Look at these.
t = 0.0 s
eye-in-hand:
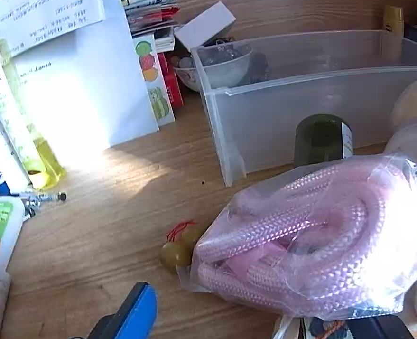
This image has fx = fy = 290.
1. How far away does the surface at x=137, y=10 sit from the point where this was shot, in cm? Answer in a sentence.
That's 27 cm.
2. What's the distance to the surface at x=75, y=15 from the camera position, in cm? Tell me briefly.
Looks like 21 cm.
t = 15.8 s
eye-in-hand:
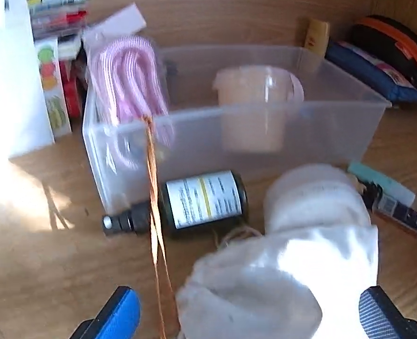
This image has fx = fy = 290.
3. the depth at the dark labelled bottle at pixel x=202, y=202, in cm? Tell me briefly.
Around 17 cm.
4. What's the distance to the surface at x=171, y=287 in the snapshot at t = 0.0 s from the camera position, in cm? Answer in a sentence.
I'd say 17 cm.
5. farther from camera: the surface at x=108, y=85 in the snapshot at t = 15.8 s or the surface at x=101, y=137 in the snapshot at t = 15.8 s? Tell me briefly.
the surface at x=108, y=85 in the snapshot at t = 15.8 s
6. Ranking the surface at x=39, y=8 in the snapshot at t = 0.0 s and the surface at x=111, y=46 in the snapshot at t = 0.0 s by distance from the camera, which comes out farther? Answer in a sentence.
That would be the surface at x=111, y=46 in the snapshot at t = 0.0 s.
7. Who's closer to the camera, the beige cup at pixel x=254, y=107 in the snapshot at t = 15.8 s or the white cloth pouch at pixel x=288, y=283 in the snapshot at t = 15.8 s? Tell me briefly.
The white cloth pouch, it seems.
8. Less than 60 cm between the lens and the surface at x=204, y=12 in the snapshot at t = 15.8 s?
Yes.
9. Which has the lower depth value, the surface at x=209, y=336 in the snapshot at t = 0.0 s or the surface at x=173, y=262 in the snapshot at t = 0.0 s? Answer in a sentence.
The surface at x=209, y=336 in the snapshot at t = 0.0 s is closer.
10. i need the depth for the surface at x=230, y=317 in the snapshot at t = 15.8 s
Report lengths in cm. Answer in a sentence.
I'd estimate 11 cm.
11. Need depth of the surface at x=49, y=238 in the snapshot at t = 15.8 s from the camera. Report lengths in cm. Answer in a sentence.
That's 20 cm.
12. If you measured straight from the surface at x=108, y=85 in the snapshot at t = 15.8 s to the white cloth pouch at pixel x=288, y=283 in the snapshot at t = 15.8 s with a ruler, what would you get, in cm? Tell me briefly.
Looks like 18 cm.
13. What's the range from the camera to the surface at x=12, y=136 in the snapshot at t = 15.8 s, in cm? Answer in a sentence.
The surface at x=12, y=136 in the snapshot at t = 15.8 s sits about 27 cm away.
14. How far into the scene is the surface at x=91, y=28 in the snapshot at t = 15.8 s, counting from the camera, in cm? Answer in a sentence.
I'd say 29 cm.
